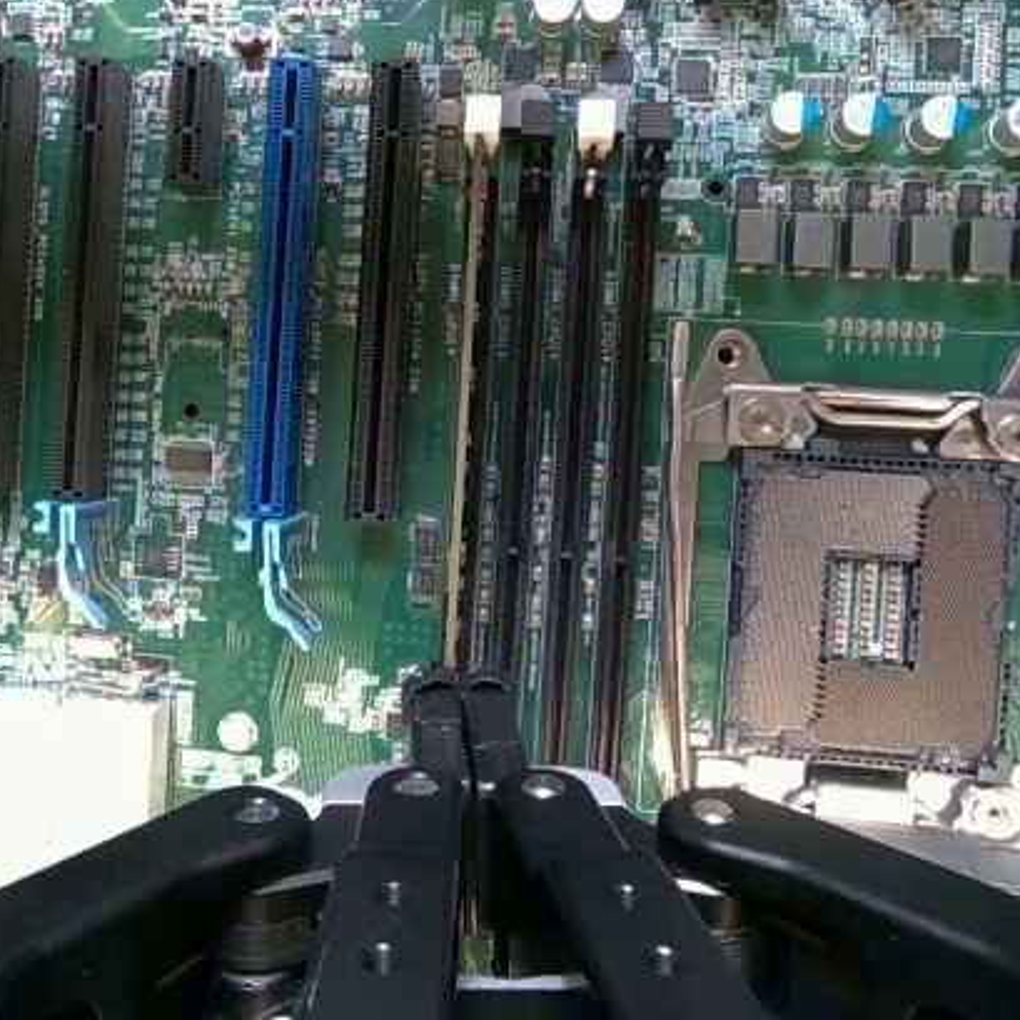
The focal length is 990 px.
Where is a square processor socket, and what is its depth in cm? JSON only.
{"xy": [871, 559], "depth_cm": 18.4}
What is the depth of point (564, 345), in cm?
19.0
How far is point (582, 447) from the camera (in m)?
0.190
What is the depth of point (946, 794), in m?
0.181
